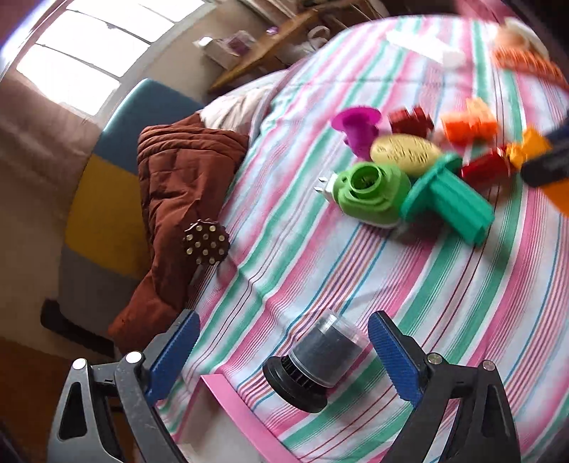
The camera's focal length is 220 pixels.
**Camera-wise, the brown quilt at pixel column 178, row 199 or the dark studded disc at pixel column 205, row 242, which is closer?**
The dark studded disc

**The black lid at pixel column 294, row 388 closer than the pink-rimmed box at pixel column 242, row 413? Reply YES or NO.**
YES

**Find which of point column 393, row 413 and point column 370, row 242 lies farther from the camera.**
Point column 370, row 242

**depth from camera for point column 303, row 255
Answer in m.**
About 0.216 metres

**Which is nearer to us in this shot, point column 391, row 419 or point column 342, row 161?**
Point column 391, row 419

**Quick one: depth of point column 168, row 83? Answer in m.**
About 0.757 metres

